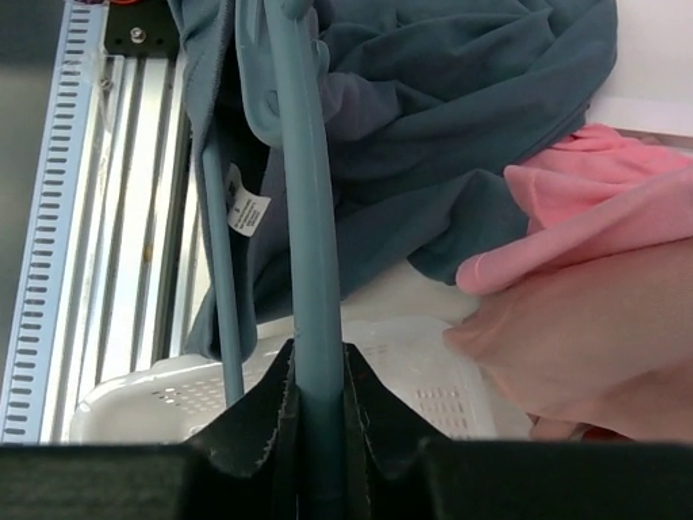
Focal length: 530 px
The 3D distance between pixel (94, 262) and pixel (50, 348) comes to 8.3 centimetres.
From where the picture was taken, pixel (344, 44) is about 44.3 centimetres away.
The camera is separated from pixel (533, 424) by 42.1 centimetres.
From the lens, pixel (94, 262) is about 45.8 centimetres away.
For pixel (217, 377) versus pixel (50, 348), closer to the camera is pixel (217, 377).
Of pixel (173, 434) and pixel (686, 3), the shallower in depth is pixel (173, 434).
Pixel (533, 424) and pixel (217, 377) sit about 25.4 centimetres from each other.
